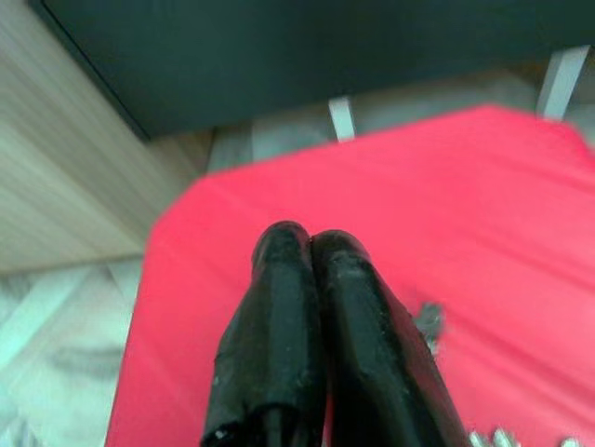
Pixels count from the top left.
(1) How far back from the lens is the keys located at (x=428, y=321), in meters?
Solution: Looks like 0.150 m.
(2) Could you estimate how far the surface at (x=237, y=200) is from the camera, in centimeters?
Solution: That's 22.3 cm.
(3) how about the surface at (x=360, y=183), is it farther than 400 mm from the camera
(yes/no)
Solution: No.
